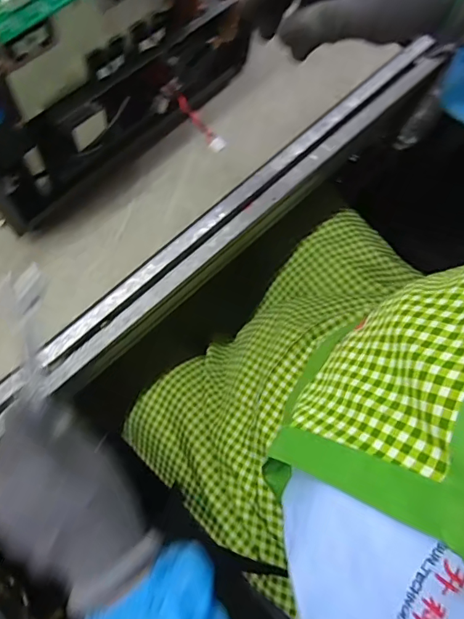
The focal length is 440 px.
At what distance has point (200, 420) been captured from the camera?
0.520 m

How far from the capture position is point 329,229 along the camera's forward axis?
1.989 ft

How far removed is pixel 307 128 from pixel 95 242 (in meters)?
0.268

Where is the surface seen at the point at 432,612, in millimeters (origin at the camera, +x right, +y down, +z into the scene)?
(71, 110, 175)

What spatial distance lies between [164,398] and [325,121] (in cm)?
37.4

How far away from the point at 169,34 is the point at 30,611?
1.764 ft

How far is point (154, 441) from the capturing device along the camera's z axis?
540 millimetres

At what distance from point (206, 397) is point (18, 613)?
0.914 ft

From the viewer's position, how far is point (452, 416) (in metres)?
0.212

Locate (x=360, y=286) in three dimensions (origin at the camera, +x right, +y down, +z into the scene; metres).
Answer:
(0.146, -0.029, 0.556)

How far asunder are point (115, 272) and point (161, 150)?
0.139 m

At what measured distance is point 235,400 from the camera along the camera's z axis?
501mm

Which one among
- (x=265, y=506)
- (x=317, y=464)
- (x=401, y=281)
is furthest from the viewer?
(x=401, y=281)

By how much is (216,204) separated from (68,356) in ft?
0.719

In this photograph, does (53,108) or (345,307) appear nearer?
(53,108)

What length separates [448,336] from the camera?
0.246m

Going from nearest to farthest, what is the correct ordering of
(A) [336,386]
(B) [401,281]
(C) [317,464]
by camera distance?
(C) [317,464]
(A) [336,386]
(B) [401,281]

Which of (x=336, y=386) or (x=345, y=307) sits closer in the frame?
(x=336, y=386)

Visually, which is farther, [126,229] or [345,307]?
[345,307]

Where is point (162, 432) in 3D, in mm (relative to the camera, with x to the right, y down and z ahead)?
(-90, 150, 538)

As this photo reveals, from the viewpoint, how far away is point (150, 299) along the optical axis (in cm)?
43.9

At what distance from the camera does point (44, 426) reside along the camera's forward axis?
302 mm

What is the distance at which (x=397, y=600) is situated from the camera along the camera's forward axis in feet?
0.616
